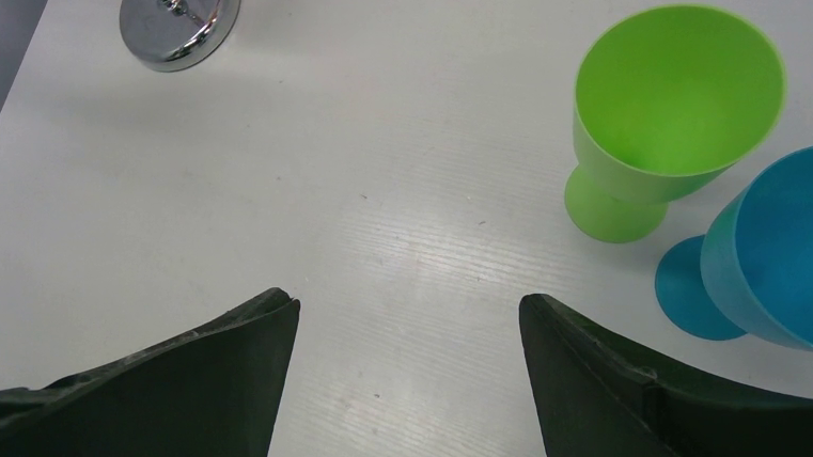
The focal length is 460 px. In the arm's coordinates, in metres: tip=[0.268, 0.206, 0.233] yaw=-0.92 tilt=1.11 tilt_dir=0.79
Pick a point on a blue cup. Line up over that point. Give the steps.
Blue cup: at (768, 278)
Where the gripper would land: (489, 326)
Offset right in the picture ≈ 0.171 m
Offset up in the picture ≈ 0.025 m
Picture right, in the arm's axes = (cos(yaw), sin(yaw)) = (cos(-0.92), sin(-0.92)) = (0.606, -0.796)
Picture up, in the arm's axes = (-sin(yaw), cos(yaw)) = (0.796, 0.606)
Move = offset right * picture right + offset up * picture up = 0.171 * (0.606, -0.796) + 0.025 * (0.796, 0.606) = (0.124, -0.121) m
Target = tip + move = (0.268, 0.206) + (0.124, -0.121) = (0.392, 0.085) m
Distance to move = sqrt(0.124^2 + (-0.121)^2) = 0.173 m
Already lined up (within 0.02 m)? 0.173 >= 0.02, so no
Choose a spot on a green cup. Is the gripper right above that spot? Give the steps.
Green cup: at (679, 84)
Where the gripper would land: (489, 326)
Offset right in the picture ≈ 0.117 m
Offset up in the picture ≈ 0.117 m
Picture right, in the arm's axes = (cos(yaw), sin(yaw)) = (cos(-0.92), sin(-0.92)) = (0.606, -0.796)
Picture up, in the arm's axes = (-sin(yaw), cos(yaw)) = (0.796, 0.606)
Move = offset right * picture right + offset up * picture up = 0.117 * (0.606, -0.796) + 0.117 * (0.796, 0.606) = (0.164, -0.022) m
Target = tip + move = (0.268, 0.206) + (0.164, -0.022) = (0.432, 0.184) m
Distance to move = sqrt(0.164^2 + (-0.022)^2) = 0.165 m
Lined up (within 0.02 m)? 0.165 >= 0.02, so no
